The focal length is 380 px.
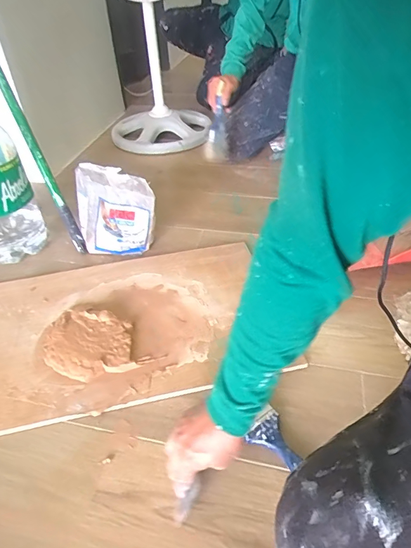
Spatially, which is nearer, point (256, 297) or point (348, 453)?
point (348, 453)

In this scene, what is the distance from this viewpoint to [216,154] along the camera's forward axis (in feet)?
3.917

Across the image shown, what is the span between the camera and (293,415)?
0.644m

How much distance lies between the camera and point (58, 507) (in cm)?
55.6

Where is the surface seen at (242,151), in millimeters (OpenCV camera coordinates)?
(131, -433, 1359)

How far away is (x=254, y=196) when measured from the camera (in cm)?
121.3

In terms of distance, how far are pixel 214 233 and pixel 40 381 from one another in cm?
57.7

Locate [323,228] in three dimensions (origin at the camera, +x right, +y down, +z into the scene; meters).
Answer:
(0.087, -0.034, 0.282)

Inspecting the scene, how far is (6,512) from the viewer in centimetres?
54.6

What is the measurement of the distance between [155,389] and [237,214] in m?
0.627

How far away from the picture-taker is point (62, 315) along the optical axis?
2.696 ft

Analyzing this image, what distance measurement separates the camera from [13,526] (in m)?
0.534

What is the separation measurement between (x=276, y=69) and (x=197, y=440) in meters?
1.200

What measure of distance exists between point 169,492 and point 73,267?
2.003 feet

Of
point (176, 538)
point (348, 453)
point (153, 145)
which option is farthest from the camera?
point (153, 145)

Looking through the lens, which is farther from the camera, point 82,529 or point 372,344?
point 372,344

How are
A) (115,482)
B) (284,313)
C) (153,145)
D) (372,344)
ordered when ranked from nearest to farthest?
(284,313) → (115,482) → (372,344) → (153,145)

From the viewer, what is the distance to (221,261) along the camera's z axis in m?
0.958

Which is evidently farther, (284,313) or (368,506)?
(284,313)

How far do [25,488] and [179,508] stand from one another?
23.4 cm

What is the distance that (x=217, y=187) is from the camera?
1.260 meters

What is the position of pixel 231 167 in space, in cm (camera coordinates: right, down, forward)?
(9.0, -37.4, 135.3)

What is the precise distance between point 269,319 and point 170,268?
1.856 ft
